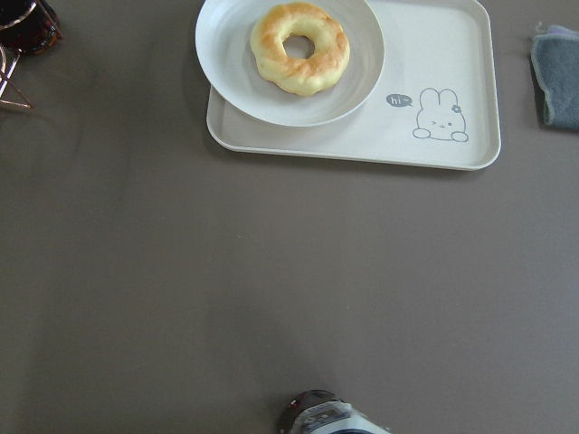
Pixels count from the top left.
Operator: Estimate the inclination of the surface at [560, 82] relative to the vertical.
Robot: around 87 degrees
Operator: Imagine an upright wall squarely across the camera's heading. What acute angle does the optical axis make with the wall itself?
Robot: around 17 degrees
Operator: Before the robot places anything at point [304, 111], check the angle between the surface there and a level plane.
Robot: around 4 degrees
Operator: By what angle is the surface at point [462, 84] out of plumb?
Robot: around 90 degrees
